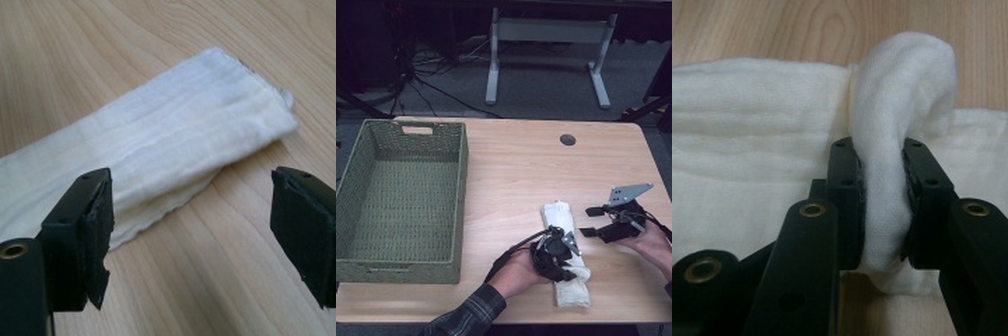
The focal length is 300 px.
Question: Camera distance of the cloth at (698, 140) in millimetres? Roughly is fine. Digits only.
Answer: 95

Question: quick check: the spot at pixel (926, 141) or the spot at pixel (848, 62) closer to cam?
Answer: spot at pixel (926, 141)

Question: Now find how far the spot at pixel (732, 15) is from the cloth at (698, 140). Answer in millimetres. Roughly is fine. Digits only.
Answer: 62

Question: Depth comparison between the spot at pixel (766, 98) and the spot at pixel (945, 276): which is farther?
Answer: spot at pixel (766, 98)

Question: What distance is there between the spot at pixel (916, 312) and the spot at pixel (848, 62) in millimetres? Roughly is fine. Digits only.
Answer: 100

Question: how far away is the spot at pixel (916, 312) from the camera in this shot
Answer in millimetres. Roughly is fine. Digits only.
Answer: 102

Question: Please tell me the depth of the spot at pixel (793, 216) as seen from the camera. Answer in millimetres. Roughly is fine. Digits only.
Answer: 64

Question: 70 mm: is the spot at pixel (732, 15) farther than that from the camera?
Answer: Yes.

